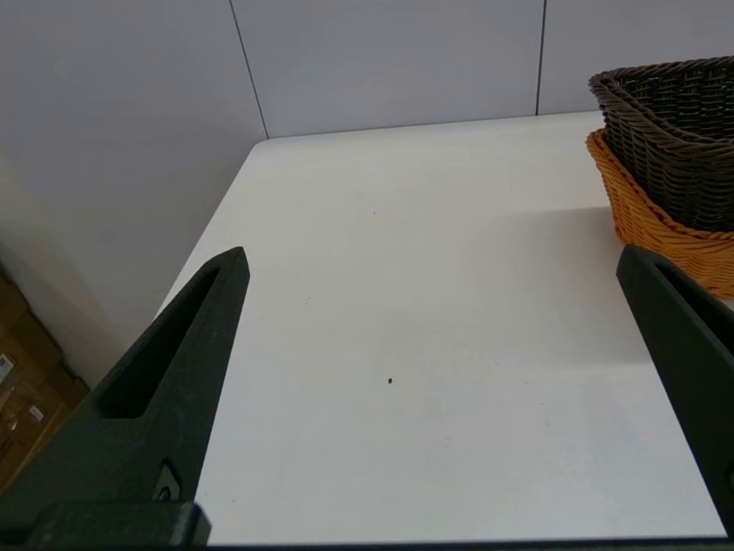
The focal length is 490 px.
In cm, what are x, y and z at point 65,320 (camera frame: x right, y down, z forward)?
(-60.3, 9.1, 103.2)

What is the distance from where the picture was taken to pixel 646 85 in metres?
0.425

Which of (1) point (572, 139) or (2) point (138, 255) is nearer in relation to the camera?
(1) point (572, 139)

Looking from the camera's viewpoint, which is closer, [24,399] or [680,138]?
[680,138]

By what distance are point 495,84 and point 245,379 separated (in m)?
0.519

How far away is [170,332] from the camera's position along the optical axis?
0.094 metres

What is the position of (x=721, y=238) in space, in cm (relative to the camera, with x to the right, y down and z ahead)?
(23.9, -2.5, 31.3)

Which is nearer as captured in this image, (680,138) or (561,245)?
(680,138)

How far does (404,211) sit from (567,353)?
247 mm

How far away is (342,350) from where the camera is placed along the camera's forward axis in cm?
39.8

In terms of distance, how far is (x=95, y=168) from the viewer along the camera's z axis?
792 mm

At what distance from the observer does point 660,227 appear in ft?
1.097

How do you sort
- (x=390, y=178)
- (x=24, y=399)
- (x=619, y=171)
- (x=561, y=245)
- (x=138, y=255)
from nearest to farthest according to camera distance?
(x=619, y=171) → (x=561, y=245) → (x=390, y=178) → (x=138, y=255) → (x=24, y=399)

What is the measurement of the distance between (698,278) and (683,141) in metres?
0.108

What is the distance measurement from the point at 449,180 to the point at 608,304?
25.4 cm

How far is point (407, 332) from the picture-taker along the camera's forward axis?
403mm

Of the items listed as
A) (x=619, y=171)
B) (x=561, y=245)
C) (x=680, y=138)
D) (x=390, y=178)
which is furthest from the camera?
(x=390, y=178)

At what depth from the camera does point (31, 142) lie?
77.3 centimetres

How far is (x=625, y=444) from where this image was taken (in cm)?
30.0

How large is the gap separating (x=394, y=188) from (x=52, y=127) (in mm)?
532

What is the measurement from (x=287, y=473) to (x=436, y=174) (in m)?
0.396

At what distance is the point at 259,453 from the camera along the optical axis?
13.19 inches

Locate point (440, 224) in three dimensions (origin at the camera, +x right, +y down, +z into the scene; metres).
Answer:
(0.078, -0.053, 0.514)
